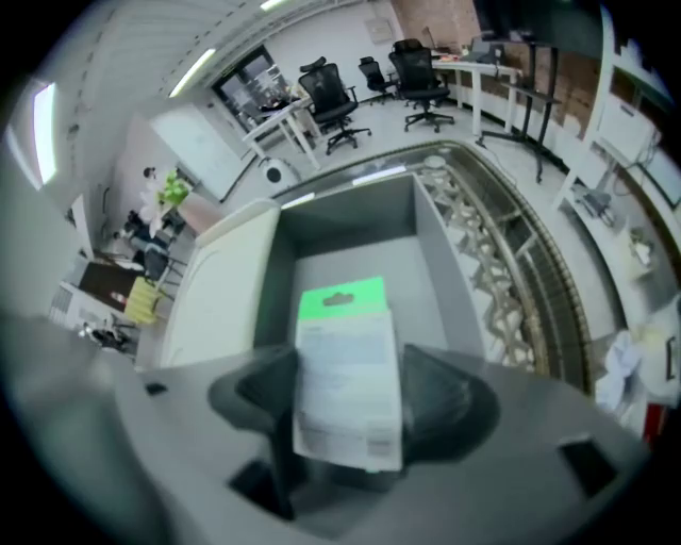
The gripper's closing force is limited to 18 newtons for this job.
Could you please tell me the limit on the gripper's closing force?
18 newtons
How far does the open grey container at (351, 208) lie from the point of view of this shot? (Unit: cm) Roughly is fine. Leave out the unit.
13
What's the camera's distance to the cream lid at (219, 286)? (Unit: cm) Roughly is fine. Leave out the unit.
11
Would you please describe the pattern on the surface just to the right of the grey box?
A zigzag pattern
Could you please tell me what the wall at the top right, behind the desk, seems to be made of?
Brick
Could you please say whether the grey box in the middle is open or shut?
The grey box is open.
